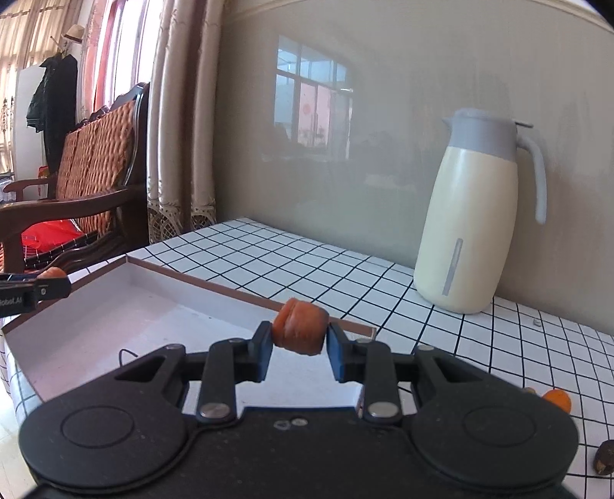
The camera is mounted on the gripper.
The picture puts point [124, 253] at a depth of 0.76m.
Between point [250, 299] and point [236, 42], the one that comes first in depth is point [250, 299].
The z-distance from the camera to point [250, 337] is 0.29m.
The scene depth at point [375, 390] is 0.07m.
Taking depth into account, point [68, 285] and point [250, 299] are 0.18m apart.
